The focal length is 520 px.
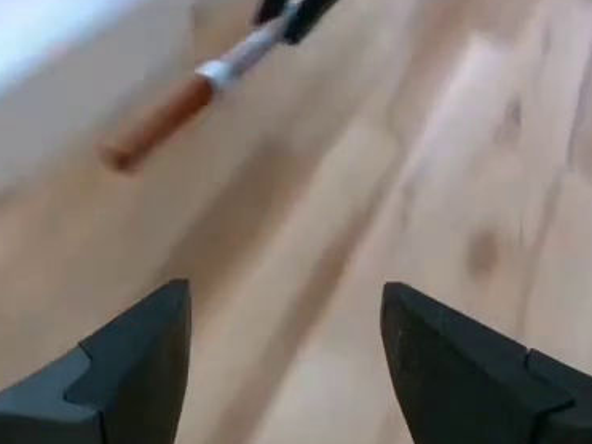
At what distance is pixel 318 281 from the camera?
0.29 metres

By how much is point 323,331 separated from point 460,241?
10.9 cm

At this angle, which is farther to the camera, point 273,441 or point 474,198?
point 474,198

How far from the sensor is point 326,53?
40.1 centimetres

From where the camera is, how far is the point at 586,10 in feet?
1.64

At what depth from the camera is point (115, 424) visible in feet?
0.19

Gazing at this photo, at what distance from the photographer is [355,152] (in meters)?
0.35

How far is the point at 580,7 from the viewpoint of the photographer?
499mm

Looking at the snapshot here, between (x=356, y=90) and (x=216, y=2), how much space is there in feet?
0.45

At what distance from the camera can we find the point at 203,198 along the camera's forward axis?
308 millimetres

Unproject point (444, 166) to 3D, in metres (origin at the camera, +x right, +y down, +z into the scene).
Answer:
(0.099, -0.037, 0.358)

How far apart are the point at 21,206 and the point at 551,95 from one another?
1.287 ft

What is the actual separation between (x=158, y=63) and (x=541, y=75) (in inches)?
12.00

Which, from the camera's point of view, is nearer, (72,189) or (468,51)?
(72,189)

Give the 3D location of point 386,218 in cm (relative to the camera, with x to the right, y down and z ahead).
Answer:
(5.5, -0.3, 32.5)

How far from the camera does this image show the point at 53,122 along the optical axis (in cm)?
27.8

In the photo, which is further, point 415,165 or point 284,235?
point 415,165
